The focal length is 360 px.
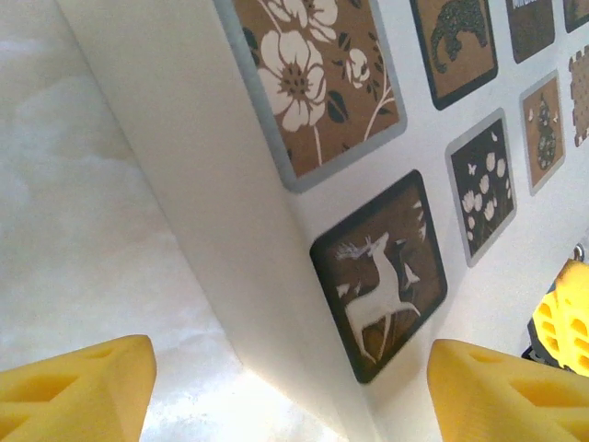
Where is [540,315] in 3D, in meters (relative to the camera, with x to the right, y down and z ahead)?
(0.146, 0.053, 0.207)

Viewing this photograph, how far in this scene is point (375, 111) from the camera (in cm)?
8.0

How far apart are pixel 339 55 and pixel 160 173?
0.227ft

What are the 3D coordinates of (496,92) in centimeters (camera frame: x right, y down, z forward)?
(6.6, -4.1, 11.3)

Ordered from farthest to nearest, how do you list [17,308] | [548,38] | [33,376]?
[548,38] > [17,308] > [33,376]

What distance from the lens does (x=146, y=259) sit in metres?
0.14

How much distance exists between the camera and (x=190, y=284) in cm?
14.6

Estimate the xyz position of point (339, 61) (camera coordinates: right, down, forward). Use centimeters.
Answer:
(1.0, -3.3, 7.3)

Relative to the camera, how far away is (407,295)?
0.298 feet

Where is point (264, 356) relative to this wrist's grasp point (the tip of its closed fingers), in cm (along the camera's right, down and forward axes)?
(-0.9, 1.1, 3.1)

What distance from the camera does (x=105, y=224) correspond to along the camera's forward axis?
125mm

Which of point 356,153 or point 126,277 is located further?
point 126,277

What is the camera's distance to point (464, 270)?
108 mm

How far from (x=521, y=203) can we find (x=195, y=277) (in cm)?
12.6

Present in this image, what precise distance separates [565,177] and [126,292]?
18.7 centimetres

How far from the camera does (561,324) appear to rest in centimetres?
19.5

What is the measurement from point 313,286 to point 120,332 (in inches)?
3.51

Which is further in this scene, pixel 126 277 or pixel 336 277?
pixel 126 277

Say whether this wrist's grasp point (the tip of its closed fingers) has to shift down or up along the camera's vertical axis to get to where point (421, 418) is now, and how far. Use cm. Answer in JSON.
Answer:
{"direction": "down", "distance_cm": 1.9}

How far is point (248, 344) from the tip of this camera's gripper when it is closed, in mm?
44

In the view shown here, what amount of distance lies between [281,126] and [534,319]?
0.22m

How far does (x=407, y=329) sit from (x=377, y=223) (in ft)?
0.10

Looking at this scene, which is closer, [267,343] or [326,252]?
[326,252]

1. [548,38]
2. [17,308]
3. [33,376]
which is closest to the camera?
[33,376]

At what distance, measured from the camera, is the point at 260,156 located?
0.07 m

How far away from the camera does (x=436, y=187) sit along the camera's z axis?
9.6 centimetres

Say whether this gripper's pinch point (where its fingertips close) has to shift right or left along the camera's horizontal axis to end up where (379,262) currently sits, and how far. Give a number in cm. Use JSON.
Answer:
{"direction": "right", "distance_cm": 2.0}
